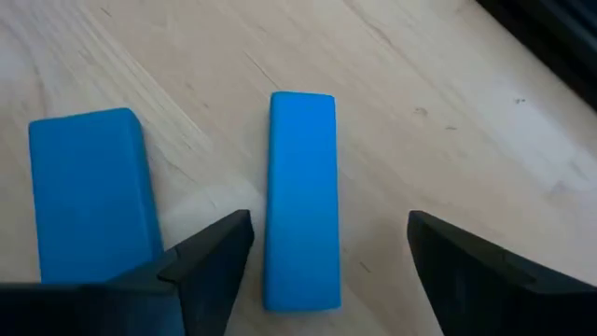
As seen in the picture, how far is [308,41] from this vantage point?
13.1 centimetres

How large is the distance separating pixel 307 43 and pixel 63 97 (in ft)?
0.31

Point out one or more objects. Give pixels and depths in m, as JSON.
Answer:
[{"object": "slim blue bar", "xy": [300, 198], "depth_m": 0.098}, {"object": "wider blue bar", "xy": [90, 191], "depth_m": 0.087}]

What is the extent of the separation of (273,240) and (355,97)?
70 mm

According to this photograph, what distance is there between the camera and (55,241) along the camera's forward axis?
0.08 m

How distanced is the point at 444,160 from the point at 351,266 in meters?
0.06

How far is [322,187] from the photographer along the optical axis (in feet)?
0.33

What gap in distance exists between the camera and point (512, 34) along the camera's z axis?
6.14 inches

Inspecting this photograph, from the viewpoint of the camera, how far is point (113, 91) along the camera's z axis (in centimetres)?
11.0

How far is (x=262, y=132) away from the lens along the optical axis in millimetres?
116

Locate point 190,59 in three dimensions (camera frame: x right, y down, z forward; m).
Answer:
(-0.043, -0.044, 0.119)

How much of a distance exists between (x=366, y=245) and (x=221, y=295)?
0.183 feet

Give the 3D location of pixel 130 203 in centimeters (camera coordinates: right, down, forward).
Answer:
(-5.0, 1.0, 8.9)

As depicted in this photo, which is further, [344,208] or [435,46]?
[435,46]

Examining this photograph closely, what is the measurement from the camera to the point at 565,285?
57 mm

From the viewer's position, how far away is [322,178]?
0.331ft

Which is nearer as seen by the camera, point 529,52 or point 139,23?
point 139,23

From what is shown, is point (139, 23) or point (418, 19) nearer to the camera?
point (139, 23)
